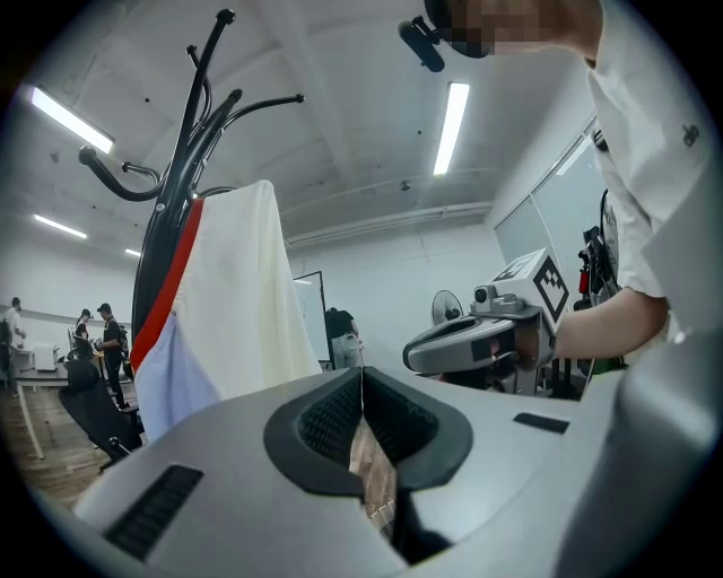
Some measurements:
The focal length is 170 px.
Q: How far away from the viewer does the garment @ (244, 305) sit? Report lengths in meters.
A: Maybe 0.137 m.
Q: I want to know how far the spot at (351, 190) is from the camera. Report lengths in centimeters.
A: 238.4 cm or so.
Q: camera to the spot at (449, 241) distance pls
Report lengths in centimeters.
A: The depth is 313.6 cm.
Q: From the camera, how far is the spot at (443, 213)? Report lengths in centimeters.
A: Around 280.8 cm.
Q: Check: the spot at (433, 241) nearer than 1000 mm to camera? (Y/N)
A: N.
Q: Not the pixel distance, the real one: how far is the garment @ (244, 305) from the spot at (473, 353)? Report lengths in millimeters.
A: ~209 mm
